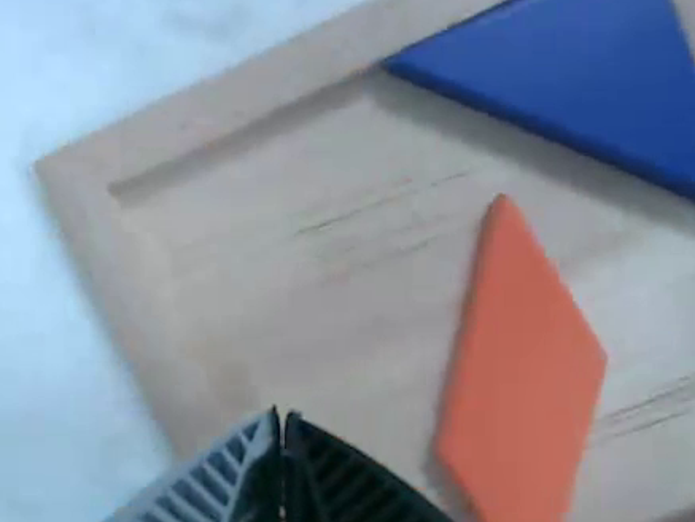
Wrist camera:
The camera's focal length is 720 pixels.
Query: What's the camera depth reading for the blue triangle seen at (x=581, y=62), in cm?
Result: 12.4 cm
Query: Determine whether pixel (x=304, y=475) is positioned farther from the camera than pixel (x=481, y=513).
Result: No
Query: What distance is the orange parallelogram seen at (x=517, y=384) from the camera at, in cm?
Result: 13.3 cm
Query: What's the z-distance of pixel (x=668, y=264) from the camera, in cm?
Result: 13.3 cm
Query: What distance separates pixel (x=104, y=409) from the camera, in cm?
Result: 13.3 cm
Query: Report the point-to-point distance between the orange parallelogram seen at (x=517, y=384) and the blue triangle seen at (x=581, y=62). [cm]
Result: 5.7 cm
